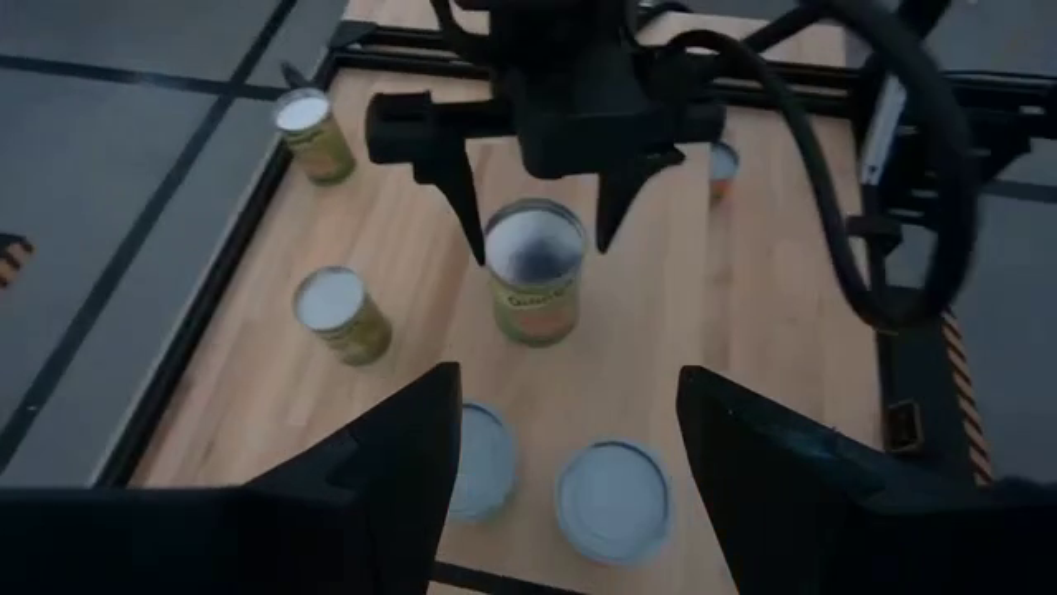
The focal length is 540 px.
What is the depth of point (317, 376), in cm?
56.8
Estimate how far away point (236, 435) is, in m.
0.542
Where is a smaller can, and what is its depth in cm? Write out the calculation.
Location: (303, 114)
Edges: (289, 148), (337, 127)
Size in the image = √((337 − 289)² + (148 − 127)²) = 52 px
Actual size ≈ 6.2 cm
Distance = focal length × actual size / size in the image = 540 × 6.2 / 52 = 64.4 cm
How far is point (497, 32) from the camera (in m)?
0.239
